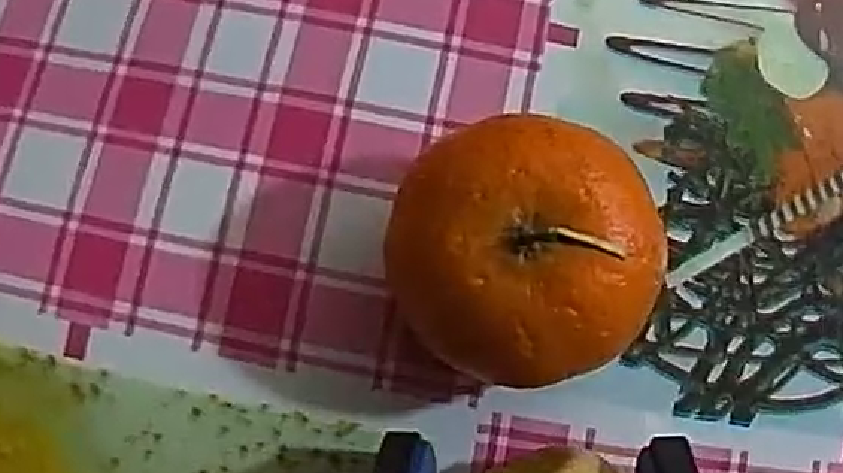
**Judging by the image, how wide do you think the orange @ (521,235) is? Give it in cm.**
3.5 cm

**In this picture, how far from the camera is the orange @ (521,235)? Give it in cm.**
10.9 cm

